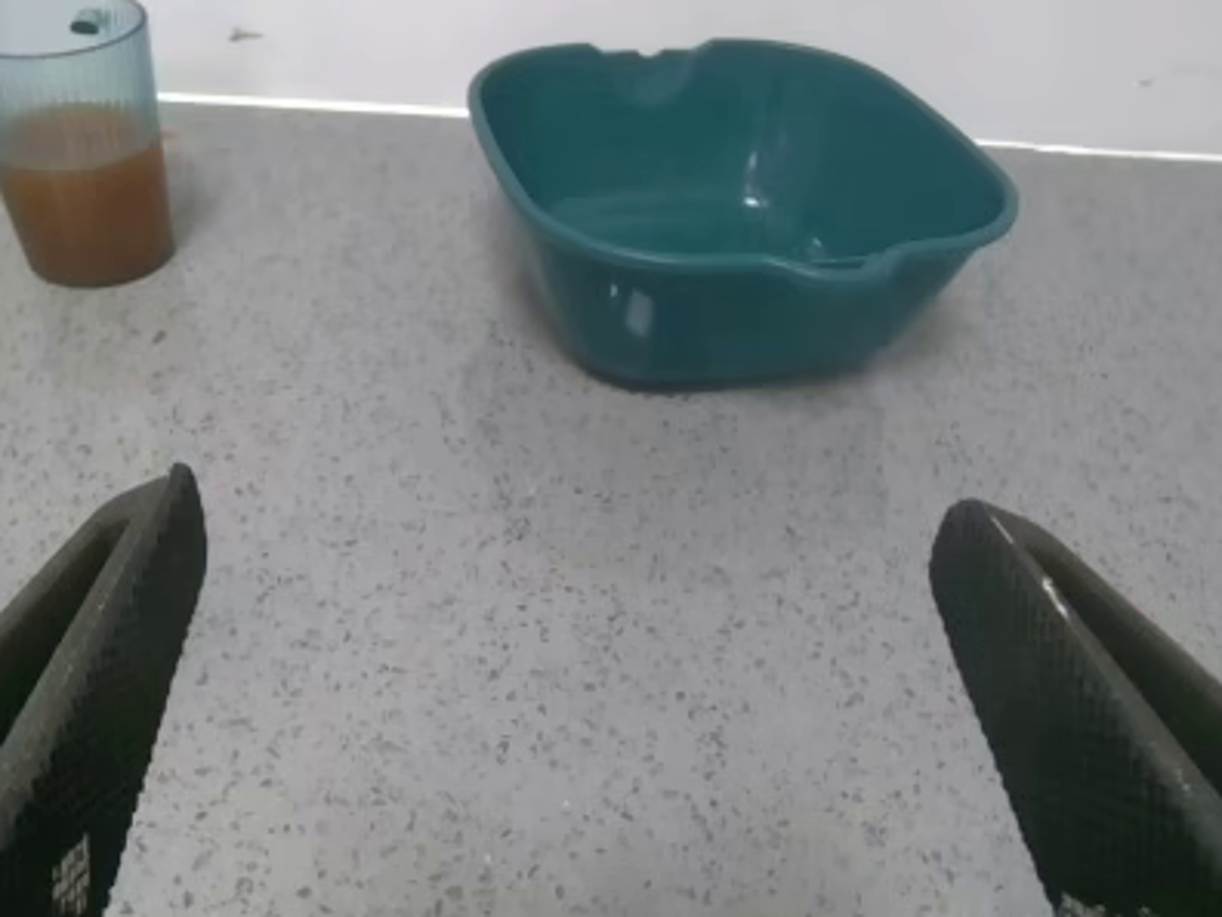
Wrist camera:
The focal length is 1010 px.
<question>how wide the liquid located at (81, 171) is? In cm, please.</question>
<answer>6.9</answer>
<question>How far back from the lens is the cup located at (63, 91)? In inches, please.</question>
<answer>16.0</answer>
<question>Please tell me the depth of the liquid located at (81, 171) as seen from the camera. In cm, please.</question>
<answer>43.2</answer>
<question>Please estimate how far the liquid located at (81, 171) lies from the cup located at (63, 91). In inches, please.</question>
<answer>1.3</answer>
